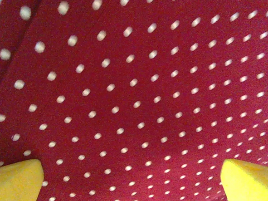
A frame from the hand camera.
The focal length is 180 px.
In this image, the depth of the dotted cloth at (137,97) is roughly 0.089 meters.
Pixel (0,113) lies at a distance from the dotted cloth at (137,97) of about 0.061 meters.
The camera is separated from pixel (164,186) by 0.129 meters.
The distance separating pixel (223,141) and pixel (202,145) is roughly 0.016 meters.
Seen from the camera, of pixel (202,145) and pixel (203,8) the further one is pixel (202,145).
The distance from the camera to pixel (0,113) is 0.073 meters.
